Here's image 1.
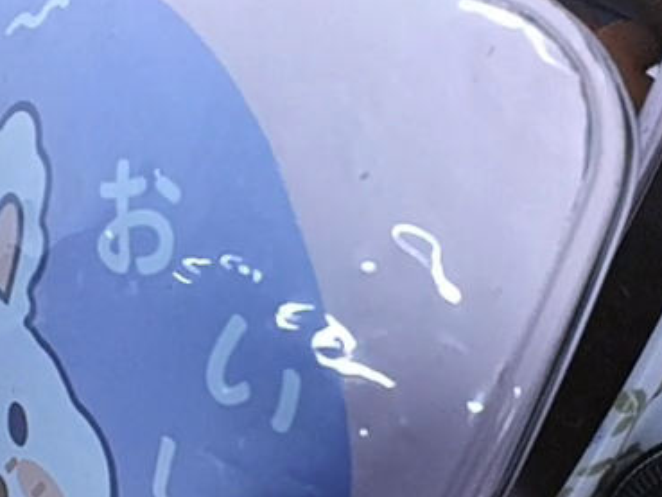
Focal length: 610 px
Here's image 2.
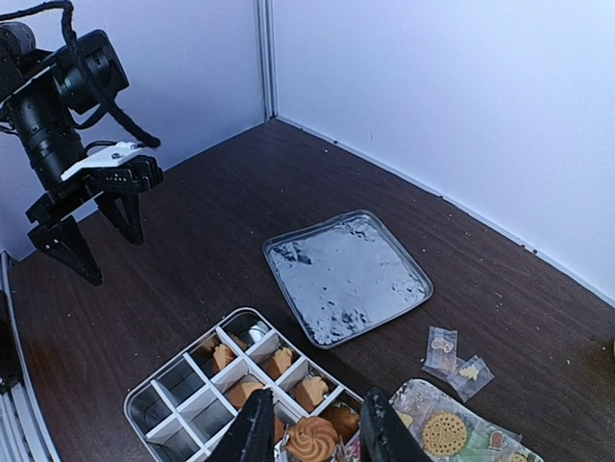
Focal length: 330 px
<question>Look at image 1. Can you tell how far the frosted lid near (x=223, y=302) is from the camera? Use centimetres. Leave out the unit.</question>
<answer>7.8</answer>
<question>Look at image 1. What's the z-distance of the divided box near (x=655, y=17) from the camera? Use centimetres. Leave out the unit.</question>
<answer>9.6</answer>
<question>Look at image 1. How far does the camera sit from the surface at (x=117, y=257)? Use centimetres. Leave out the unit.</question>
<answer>8.6</answer>
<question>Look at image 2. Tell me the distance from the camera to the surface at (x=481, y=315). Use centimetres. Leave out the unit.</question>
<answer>39.3</answer>
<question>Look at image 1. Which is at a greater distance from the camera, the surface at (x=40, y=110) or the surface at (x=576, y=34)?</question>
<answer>surface at (x=40, y=110)</answer>
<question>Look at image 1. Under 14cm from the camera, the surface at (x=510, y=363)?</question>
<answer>Yes</answer>
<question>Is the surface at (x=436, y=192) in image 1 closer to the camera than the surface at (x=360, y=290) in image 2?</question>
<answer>Yes</answer>
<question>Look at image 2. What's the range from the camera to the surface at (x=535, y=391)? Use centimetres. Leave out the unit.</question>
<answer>30.7</answer>
